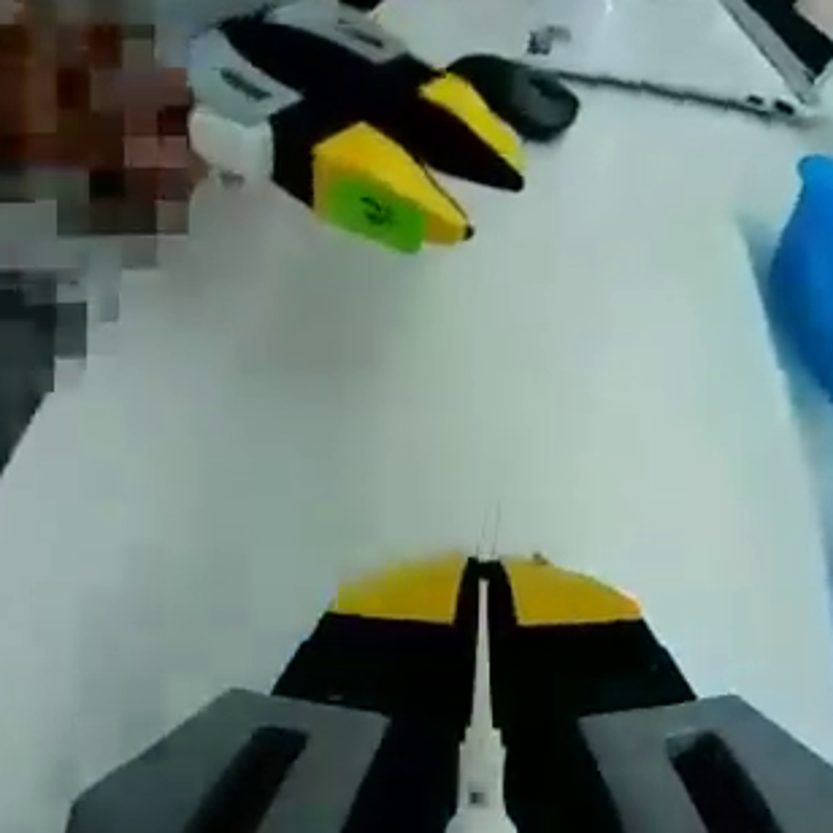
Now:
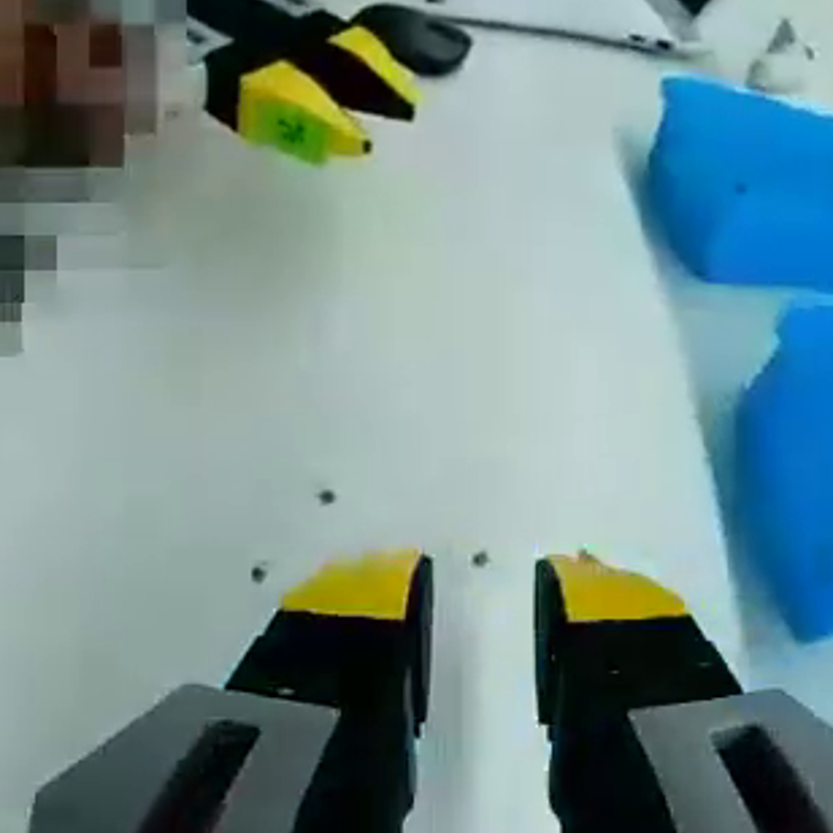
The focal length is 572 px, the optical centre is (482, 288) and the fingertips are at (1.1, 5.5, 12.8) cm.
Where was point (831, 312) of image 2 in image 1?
out of view
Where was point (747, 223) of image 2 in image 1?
out of view
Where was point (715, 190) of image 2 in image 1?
out of view
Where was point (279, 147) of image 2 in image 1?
[365, 231]
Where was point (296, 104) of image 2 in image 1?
[382, 179]
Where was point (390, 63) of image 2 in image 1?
[491, 122]
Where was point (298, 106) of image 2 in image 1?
[385, 182]
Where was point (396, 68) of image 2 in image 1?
[498, 129]
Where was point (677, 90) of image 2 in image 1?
[815, 171]
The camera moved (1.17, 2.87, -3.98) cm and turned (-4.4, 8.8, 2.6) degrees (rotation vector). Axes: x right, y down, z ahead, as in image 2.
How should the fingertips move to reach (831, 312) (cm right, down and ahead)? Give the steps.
In image 1: out of view, so can't triangulate
Depth ≈ 19.1 cm
Right of the camera ≈ 13.5 cm
Down from the camera ≈ 0.9 cm
Offset = (right, down, depth) - fingertips = (13.5, 0.9, 19.1) - (1.1, 5.5, 12.8) = (12.4, -4.6, 6.3) cm
Is that point where the fingertips would close? no
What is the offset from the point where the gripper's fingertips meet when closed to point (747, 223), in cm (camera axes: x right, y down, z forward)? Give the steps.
In image 1: out of view, so can't triangulate
Depth ≈ 24.1 cm
Right of the camera ≈ 12.1 cm
Down from the camera ≈ -3.0 cm
Offset = (right, down, depth) - fingertips = (12.1, -3.0, 24.1) - (1.1, 5.5, 12.8) = (11.0, -8.5, 11.3) cm
Is that point where the fingertips would close? no
